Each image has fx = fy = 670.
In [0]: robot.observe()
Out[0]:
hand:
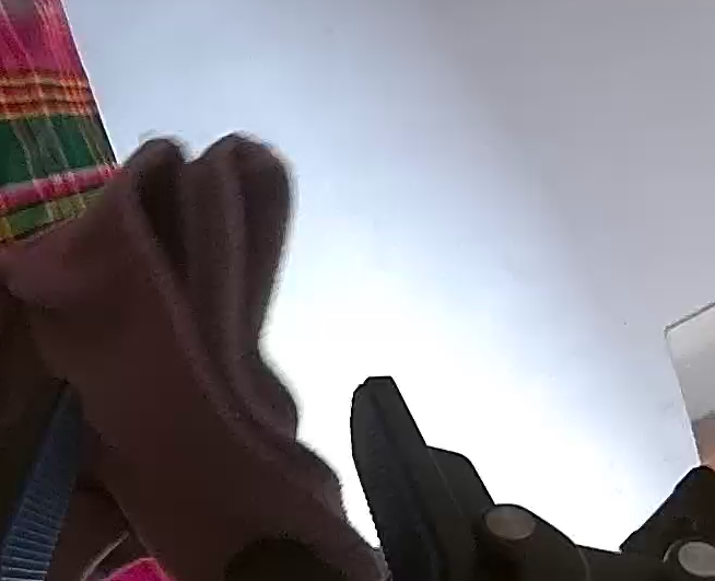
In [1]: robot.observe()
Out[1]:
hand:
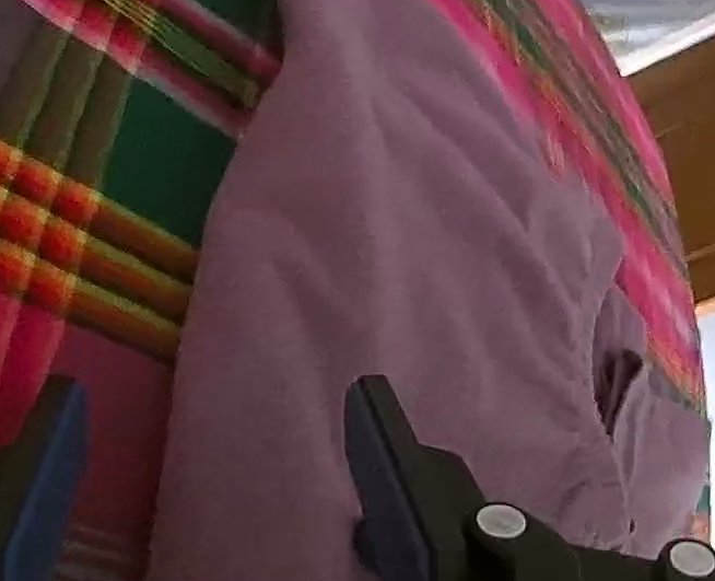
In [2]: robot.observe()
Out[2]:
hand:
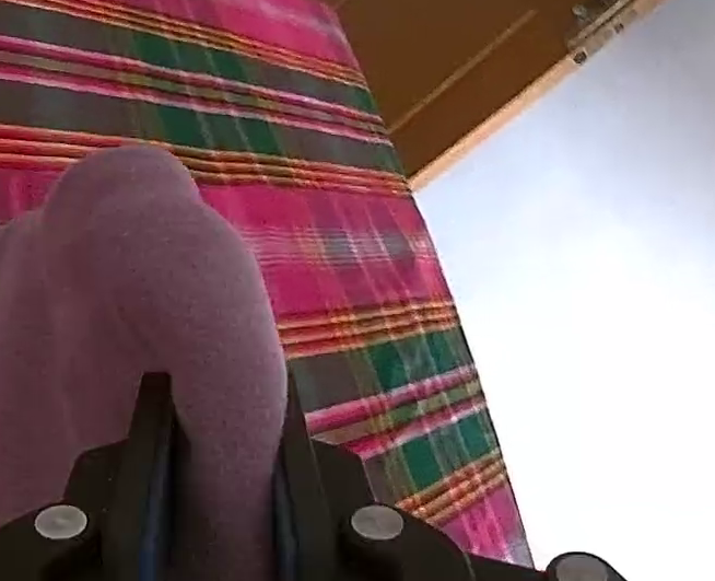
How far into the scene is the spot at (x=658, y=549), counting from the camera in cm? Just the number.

124.4

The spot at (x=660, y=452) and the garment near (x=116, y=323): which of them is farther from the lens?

spot at (x=660, y=452)

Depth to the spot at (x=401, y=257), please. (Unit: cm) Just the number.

57.7

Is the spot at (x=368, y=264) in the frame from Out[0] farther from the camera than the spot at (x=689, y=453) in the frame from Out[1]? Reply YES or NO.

YES.

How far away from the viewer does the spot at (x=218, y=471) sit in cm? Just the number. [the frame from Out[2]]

9.5

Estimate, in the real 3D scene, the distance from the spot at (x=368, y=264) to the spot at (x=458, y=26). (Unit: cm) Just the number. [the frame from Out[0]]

48.4

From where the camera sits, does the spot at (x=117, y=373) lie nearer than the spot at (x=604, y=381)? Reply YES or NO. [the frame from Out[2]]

YES.

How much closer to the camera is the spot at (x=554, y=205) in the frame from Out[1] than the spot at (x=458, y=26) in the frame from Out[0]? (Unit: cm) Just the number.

94.6

